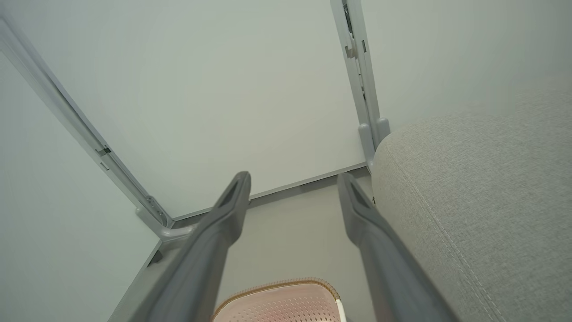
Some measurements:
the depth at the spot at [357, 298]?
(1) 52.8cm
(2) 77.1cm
1
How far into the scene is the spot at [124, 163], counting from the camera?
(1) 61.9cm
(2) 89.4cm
2
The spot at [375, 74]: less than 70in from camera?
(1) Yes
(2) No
1
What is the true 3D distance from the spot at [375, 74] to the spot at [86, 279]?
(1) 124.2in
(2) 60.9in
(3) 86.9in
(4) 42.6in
4
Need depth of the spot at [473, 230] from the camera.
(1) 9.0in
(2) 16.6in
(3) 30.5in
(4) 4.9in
1
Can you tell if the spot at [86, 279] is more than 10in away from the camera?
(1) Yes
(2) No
1
